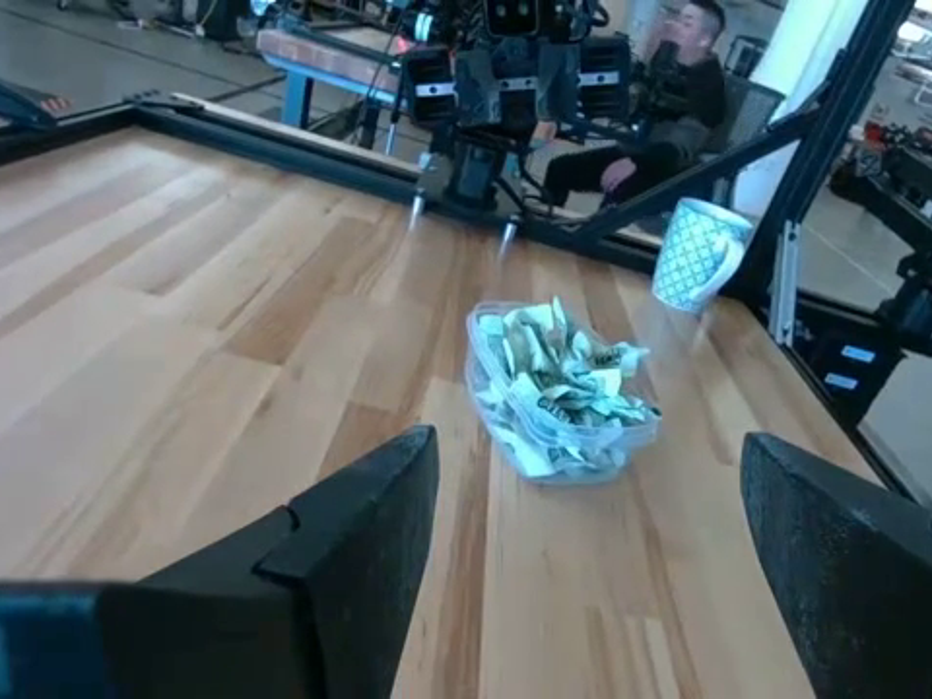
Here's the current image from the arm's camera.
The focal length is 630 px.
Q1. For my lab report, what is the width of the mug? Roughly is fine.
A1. Somewhere near 8 cm.

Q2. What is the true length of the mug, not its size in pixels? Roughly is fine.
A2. Roughly 11 cm at its longest.

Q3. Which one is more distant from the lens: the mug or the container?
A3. That's the mug.

